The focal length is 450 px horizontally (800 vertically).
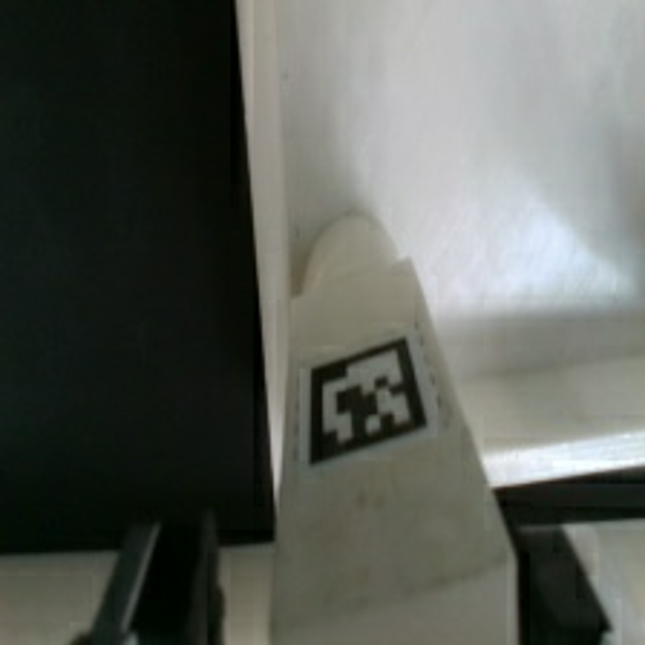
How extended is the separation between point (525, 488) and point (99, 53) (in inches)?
6.20

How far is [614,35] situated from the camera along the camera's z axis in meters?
0.129

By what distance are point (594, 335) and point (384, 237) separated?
0.238 ft

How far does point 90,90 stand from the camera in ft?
0.423

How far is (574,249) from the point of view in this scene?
14.3 centimetres

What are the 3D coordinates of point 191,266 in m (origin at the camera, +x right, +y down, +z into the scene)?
(-0.042, -0.009, 0.141)

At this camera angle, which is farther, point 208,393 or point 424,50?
point 208,393

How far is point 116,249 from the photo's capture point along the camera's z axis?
0.139 m

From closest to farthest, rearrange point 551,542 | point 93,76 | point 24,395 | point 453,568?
point 453,568 < point 551,542 < point 93,76 < point 24,395

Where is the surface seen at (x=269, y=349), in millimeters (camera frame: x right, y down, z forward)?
(-15, 5, 118)

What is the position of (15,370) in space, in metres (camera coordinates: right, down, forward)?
(-0.100, 0.010, 0.147)

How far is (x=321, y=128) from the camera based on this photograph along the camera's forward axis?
132 mm

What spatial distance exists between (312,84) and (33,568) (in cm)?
13.5

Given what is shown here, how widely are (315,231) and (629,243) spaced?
9.8cm

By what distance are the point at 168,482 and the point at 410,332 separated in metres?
0.102

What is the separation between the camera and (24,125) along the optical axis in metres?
0.131

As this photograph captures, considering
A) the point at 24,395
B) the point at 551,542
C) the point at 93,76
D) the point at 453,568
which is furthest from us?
the point at 24,395

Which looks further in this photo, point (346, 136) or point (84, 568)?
point (84, 568)

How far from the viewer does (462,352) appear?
0.149 metres

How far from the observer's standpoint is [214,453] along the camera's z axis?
155 millimetres

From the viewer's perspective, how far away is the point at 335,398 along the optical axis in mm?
84

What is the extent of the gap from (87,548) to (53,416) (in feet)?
0.100

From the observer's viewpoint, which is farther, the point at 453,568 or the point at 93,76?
the point at 93,76
